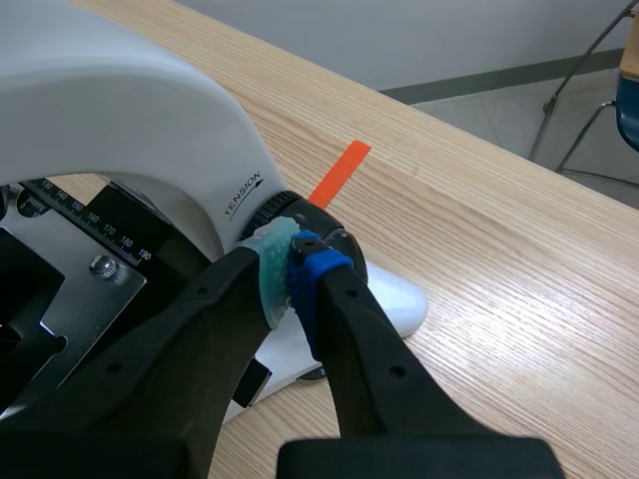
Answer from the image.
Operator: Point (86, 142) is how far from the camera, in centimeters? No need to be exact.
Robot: It's roughly 11 centimeters from the lens.
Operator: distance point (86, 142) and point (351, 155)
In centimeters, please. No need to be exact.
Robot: Roughly 31 centimeters in a straight line.
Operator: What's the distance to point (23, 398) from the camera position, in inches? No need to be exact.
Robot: About 5 inches.
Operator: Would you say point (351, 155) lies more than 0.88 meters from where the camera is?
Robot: nope
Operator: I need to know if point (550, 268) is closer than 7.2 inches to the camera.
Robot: nope
